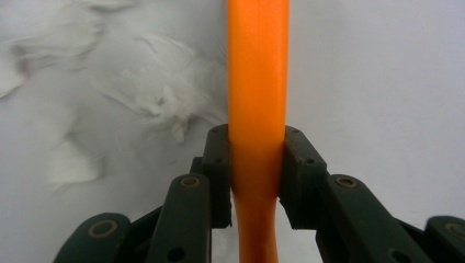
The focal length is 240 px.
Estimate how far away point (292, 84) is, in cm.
15.5
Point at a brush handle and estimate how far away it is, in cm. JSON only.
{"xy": [258, 110], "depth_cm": 8.4}
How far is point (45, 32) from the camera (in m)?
0.149
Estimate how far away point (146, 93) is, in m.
0.154
